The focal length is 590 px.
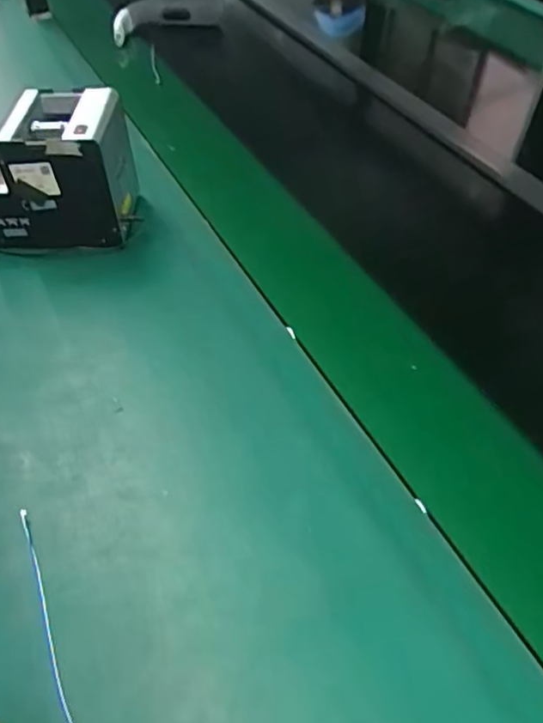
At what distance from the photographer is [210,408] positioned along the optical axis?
59.1cm

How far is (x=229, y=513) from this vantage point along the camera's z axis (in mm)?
513

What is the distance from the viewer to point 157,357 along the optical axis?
0.66 m

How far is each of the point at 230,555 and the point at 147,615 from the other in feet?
0.27

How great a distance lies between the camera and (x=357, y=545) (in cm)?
49.0

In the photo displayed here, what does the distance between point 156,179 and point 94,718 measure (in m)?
0.72

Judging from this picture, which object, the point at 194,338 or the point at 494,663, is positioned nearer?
the point at 494,663

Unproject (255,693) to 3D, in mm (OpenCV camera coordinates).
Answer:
(-12, 248, 419)

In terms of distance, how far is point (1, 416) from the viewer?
59.7 centimetres

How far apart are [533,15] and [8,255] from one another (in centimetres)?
134.7

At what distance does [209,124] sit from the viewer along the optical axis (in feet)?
3.43

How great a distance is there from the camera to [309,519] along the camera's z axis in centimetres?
50.5

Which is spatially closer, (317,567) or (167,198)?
(317,567)

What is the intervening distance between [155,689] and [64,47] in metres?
1.33

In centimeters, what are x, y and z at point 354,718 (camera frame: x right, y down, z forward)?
(6.0, 25.6, 40.5)

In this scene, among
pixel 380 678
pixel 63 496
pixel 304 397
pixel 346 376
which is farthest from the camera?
pixel 346 376

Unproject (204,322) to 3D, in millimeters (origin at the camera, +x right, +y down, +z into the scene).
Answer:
(-80, -45, 691)

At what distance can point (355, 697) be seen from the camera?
41.4 cm

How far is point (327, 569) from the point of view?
47.4 centimetres

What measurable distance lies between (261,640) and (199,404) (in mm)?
242

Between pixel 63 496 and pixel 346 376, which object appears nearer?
pixel 63 496

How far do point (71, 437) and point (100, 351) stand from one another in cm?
13.2

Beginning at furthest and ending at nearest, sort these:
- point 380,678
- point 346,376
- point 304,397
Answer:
point 346,376
point 304,397
point 380,678
